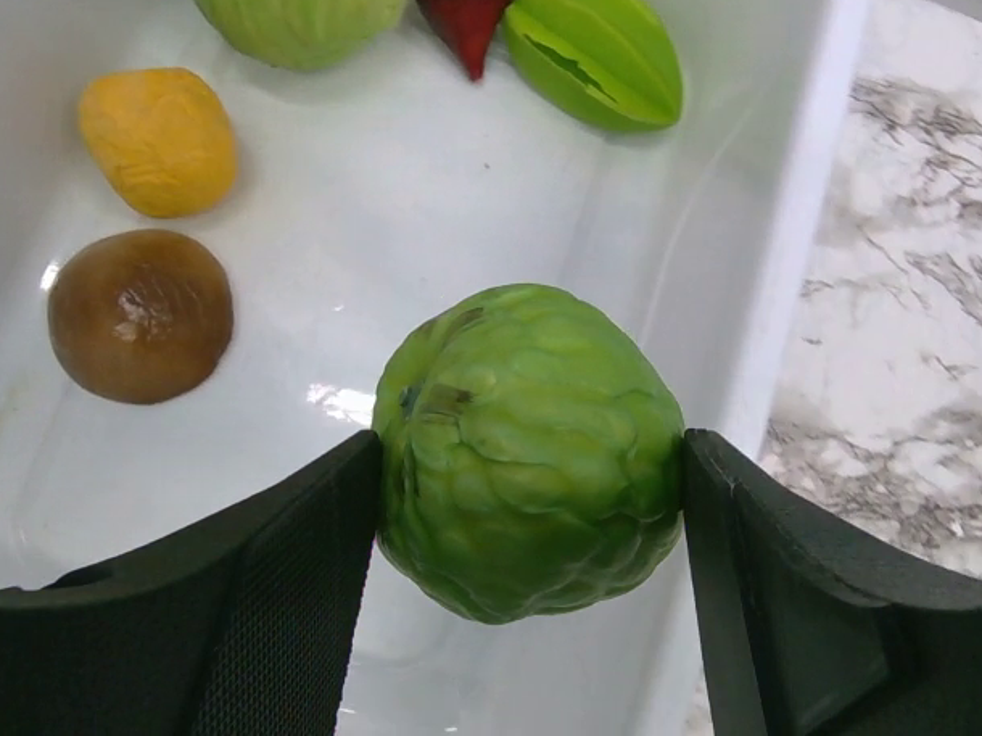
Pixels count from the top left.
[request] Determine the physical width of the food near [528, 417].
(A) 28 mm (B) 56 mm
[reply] B
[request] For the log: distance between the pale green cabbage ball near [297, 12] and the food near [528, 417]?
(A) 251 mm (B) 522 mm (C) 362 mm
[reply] A
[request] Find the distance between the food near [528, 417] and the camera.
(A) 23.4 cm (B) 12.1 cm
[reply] B
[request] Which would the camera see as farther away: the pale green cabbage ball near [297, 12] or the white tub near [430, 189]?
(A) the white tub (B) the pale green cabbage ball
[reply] A
